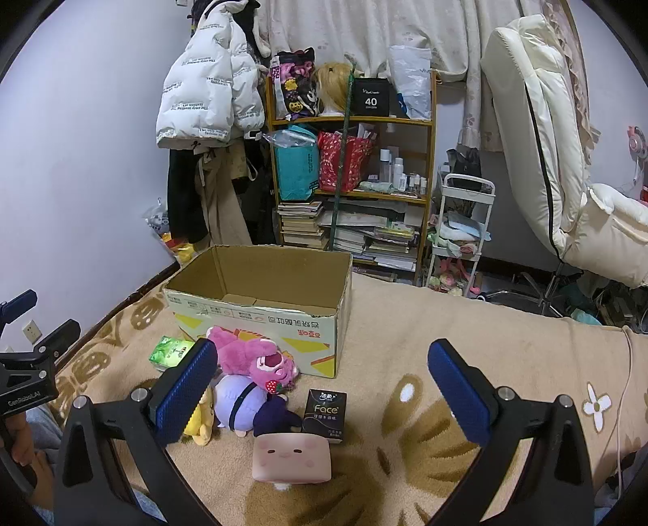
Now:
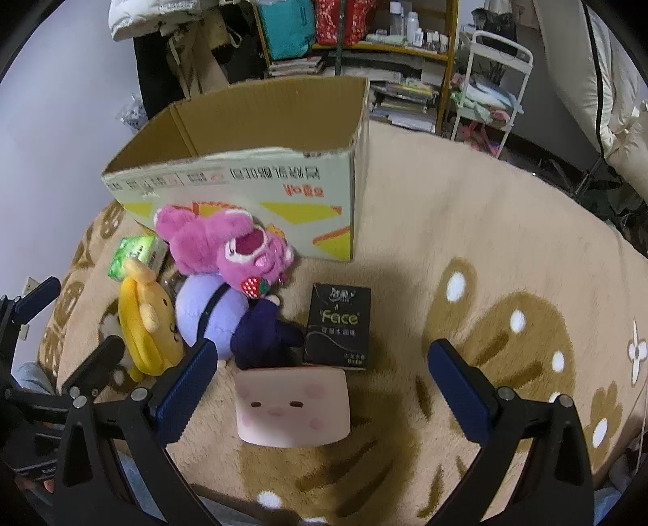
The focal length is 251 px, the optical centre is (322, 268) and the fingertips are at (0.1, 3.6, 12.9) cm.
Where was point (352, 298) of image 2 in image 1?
[334, 398]
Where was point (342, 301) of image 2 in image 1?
[327, 400]
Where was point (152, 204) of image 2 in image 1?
[202, 321]
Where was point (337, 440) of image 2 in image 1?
[323, 480]
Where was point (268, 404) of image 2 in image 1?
[279, 450]
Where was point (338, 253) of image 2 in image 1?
[326, 372]
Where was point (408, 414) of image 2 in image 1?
[373, 472]
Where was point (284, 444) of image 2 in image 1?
[287, 477]
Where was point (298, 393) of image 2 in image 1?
[299, 444]
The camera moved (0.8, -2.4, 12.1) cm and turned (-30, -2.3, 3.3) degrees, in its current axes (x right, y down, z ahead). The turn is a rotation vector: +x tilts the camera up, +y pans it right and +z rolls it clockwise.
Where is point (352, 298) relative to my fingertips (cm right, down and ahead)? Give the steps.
Match in image 1: (334, 398)
Lens distortion: too large to triangulate
Depth by eye ≈ 19.0 cm
Right of the camera = (x - centre x) * depth / focal length = (352 - 322) * 19.0 / 251 = 2.3 cm
Down from the camera = (y - centre y) * depth / focal length = (298 - 268) * 19.0 / 251 = 2.3 cm
From the fingertips = (right, down, depth) - fingertips = (2.3, 2.3, 19.0) - (0.1, 3.6, 12.9) = (2.2, -1.3, 6.1) cm
Between the fingers? no
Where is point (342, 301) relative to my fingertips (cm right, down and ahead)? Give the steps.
Match in image 1: (327, 400)
Lens distortion: too large to triangulate
Depth by eye ≈ 18.9 cm
Right of the camera = (x - centre x) * depth / focal length = (342 - 322) * 18.9 / 251 = 1.5 cm
Down from the camera = (y - centre y) * depth / focal length = (301 - 268) * 18.9 / 251 = 2.5 cm
From the fingertips = (right, down, depth) - fingertips = (1.5, 2.5, 18.9) - (0.1, 3.6, 12.9) = (1.4, -1.1, 6.0) cm
Between the fingers? no
